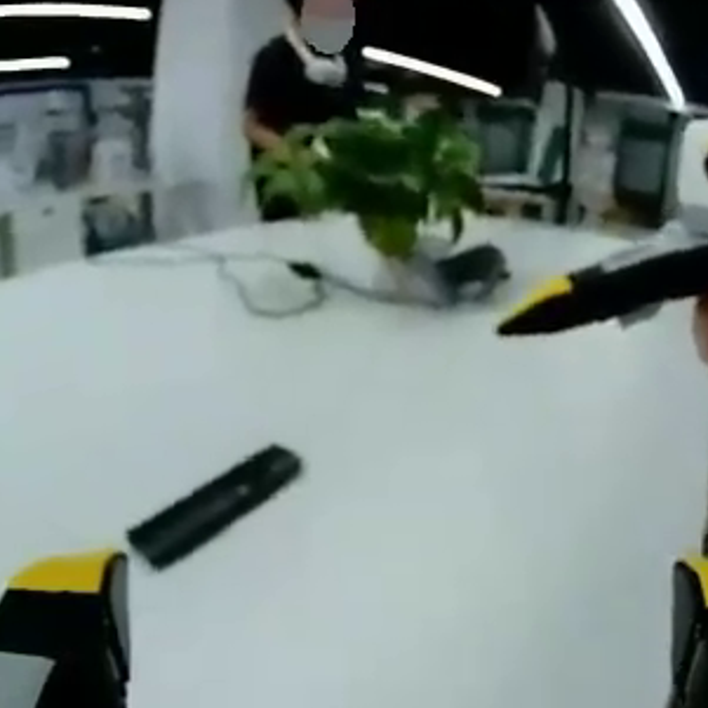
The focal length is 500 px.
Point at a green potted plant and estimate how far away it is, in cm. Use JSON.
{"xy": [405, 175], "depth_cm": 68.4}
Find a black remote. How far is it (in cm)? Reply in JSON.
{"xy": [189, 523], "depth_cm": 29.2}
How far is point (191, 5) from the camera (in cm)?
259.1
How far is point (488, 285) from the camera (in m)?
0.814
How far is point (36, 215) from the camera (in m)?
2.114
